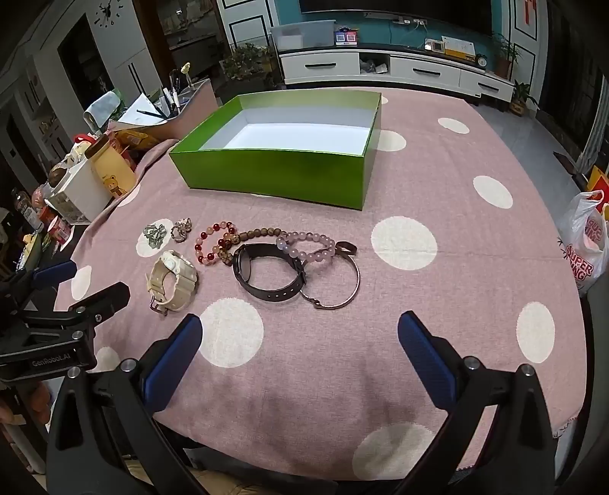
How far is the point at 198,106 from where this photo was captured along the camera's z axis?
1.562 ft

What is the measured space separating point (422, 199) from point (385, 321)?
0.162 m

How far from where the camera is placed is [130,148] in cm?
42.8

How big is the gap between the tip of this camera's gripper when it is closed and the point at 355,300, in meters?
0.090

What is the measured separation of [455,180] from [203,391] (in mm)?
394

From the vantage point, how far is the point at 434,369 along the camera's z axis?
0.230ft

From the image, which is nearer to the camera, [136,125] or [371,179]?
[371,179]

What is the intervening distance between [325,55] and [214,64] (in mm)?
2541

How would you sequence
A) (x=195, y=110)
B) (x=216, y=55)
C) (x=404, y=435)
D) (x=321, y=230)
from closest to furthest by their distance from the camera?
(x=404, y=435), (x=321, y=230), (x=195, y=110), (x=216, y=55)

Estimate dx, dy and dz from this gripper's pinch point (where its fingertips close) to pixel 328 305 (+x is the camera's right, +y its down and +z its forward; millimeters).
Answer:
(23, 16, 77)

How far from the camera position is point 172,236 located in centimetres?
27.6

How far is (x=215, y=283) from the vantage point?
0.779 ft

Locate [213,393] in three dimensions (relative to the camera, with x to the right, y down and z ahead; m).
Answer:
(-0.079, 0.132, 0.171)

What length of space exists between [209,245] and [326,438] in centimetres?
23.9

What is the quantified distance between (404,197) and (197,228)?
10.50 inches

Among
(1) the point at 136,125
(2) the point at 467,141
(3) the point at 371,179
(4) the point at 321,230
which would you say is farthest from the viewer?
(1) the point at 136,125

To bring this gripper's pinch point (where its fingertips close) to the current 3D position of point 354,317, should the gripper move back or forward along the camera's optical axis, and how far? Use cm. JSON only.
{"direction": "forward", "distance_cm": 6.7}

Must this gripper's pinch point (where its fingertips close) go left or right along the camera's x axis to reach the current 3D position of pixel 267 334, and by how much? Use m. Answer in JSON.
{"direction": "left", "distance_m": 0.031}

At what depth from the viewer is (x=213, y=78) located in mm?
2755

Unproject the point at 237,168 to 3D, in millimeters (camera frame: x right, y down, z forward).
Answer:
(-78, -97, 272)

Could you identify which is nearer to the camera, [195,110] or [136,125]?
[136,125]

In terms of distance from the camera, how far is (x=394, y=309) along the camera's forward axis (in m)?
0.193

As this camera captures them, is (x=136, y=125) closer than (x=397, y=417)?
No

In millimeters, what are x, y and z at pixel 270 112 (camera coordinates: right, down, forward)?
(-59, -261, 400)

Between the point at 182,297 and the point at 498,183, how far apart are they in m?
0.455

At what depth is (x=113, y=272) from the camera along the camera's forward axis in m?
0.272

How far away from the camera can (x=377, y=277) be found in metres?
0.213
